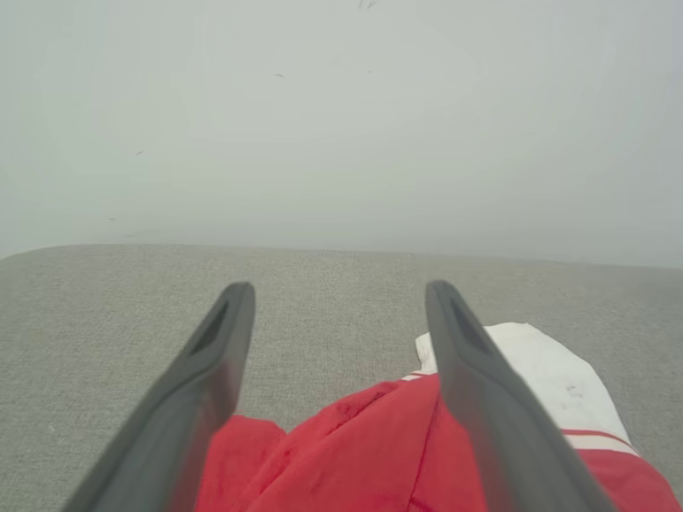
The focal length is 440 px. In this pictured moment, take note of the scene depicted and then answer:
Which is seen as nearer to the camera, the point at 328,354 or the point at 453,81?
the point at 328,354

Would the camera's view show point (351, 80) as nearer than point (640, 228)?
Yes

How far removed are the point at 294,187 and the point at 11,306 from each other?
384 millimetres

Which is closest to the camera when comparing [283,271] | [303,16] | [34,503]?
[34,503]

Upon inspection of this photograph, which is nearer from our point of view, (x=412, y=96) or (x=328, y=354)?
(x=328, y=354)

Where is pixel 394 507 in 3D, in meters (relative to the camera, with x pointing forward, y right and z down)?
(0.211, 0.026, 0.125)

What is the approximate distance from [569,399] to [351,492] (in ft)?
0.544

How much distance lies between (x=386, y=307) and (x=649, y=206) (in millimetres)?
532

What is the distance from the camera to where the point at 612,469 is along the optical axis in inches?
9.14

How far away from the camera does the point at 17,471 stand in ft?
0.804

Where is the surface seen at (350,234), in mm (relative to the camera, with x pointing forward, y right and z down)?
(696, 13, -35)

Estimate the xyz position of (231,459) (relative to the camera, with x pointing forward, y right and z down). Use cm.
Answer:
(21.7, -5.5, 10.2)

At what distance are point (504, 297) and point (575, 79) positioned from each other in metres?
0.355

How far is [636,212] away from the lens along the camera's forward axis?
0.663 meters

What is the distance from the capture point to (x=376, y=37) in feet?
1.830

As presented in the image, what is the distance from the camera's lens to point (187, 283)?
41.9 centimetres

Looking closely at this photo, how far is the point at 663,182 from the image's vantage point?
63.8 centimetres

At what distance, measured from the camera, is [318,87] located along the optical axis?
0.589 meters

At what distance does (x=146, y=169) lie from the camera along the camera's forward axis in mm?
656

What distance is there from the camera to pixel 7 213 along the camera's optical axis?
2.300 feet

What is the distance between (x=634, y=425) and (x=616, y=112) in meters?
0.478

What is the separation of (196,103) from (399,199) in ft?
1.049

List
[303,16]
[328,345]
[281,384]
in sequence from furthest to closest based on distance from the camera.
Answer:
[303,16], [328,345], [281,384]
